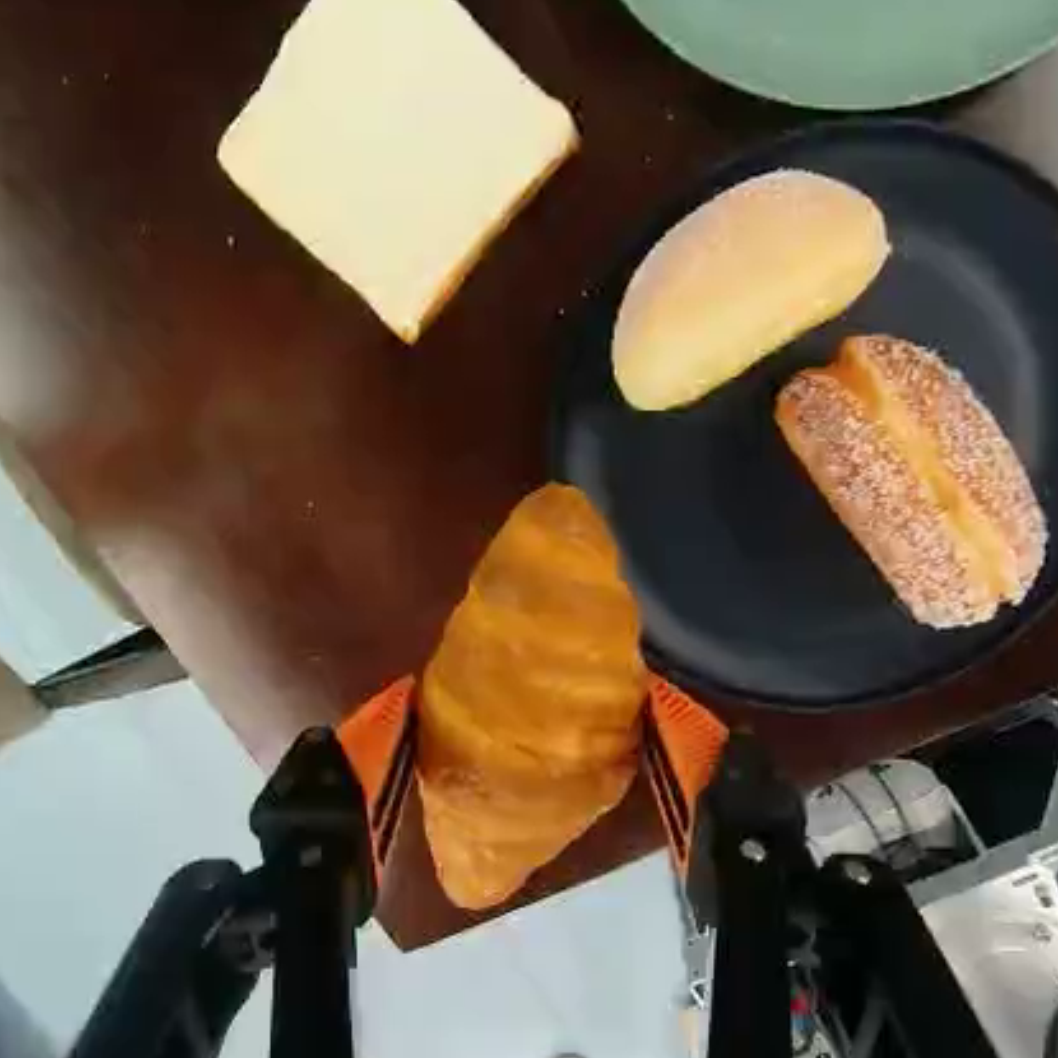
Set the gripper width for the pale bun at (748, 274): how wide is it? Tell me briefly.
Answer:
Looks like 58 mm.
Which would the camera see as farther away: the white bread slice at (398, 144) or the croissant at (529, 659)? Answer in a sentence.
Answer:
The white bread slice is the more distant one.
